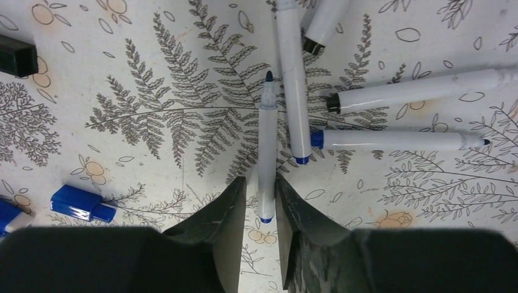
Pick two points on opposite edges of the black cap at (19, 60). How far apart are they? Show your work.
Actual span ≈ 1.6 cm
Opposite edges: (19, 40), (19, 77)
Apparent span = 77 - 40 = 37 px
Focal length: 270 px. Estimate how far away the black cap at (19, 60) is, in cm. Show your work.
Distance = focal length × actual span / apparent span = 270 × 1.6 / 37 = 11.7 cm
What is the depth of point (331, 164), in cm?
14.4
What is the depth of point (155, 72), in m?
0.12
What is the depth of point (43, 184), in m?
0.16
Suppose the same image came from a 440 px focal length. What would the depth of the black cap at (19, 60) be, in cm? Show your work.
Distance = focal length × actual span / apparent span = 440 × 1.6 / 37 = 19.0 cm
